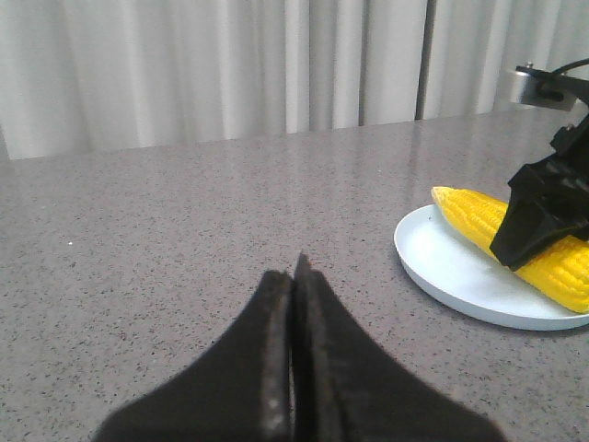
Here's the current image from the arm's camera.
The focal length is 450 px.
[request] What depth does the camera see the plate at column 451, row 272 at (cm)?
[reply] about 39.3 cm
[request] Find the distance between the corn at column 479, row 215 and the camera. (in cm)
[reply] about 40.1 cm
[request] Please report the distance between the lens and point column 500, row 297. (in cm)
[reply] about 36.2 cm
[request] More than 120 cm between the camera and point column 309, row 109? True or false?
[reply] false
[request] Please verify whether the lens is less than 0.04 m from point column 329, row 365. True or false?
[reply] false
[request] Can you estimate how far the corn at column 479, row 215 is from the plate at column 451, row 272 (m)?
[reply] about 0.056 m
